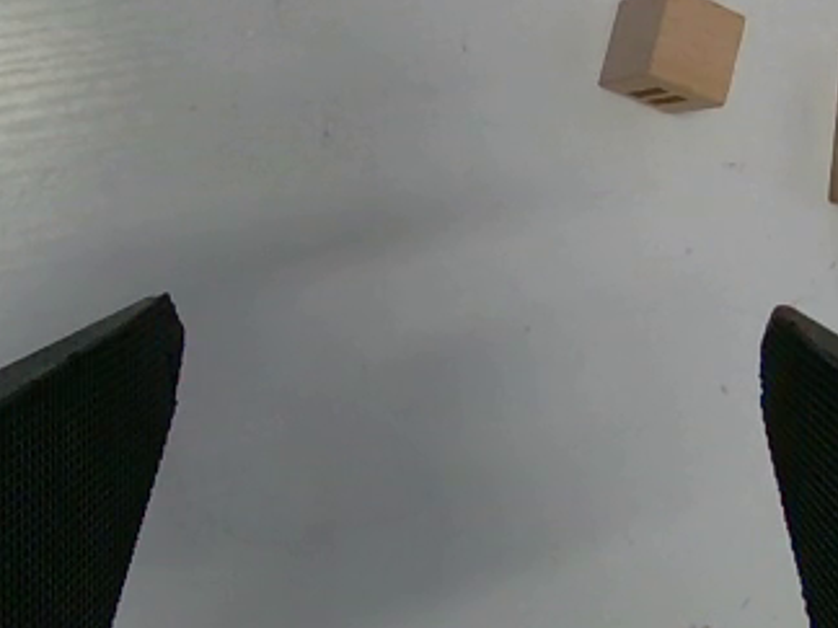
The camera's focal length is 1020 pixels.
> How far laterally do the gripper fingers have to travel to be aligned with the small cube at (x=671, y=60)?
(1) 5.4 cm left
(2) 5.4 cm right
(2)
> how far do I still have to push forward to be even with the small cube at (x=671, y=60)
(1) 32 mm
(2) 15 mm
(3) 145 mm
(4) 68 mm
(3)
